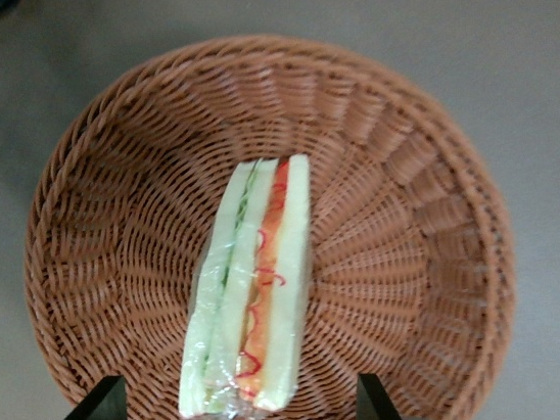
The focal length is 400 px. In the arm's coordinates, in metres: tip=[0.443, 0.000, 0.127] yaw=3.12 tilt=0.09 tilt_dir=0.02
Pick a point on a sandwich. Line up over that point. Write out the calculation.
Sandwich: pixel (250, 290)
Going straight down, the gripper lands at: (264, 372)
Gap right in the picture ≈ -0.010 m
Gap up in the picture ≈ 0.028 m
Picture right, in the arm's axes = (cos(yaw), sin(yaw)) = (cos(3.12), sin(3.12)) = (-1.000, 0.022)
Picture up, in the arm's axes = (-sin(yaw), cos(yaw)) = (-0.022, -1.000)
Move = gap right × picture right + gap up × picture up = -0.010 × (-1.000, 0.022) + 0.028 × (-0.022, -1.000) = (0.009, -0.028) m
Target = tip + move = (0.443, 0.000) + (0.009, -0.028) = (0.452, -0.028) m
Length of the move = √(0.009² + (-0.028)²) = 0.029 m
Lined up before moving (within 0.02 m)? 0.029 ≥ 0.02, so no
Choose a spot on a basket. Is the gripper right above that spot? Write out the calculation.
Basket: pixel (413, 245)
Going straight down, the gripper lands at: (264, 372)
Gap right in the picture ≈ 0.083 m
Gap up in the picture ≈ 0.037 m
Picture right, in the arm's axes = (cos(yaw), sin(yaw)) = (cos(3.12), sin(3.12)) = (-1.000, 0.022)
Picture up, in the arm's axes = (-sin(yaw), cos(yaw)) = (-0.022, -1.000)
Move = gap right × picture right + gap up × picture up = 0.083 × (-1.000, 0.022) + 0.037 × (-0.022, -1.000) = (-0.084, -0.035) m
Target = tip + move = (0.443, 0.000) + (-0.084, -0.035) = (0.359, -0.035) m
Length of the move = √((-0.084)² + (-0.035)²) = 0.091 m
Lined up (within 0.02 m)? 0.091 ≥ 0.02, so no
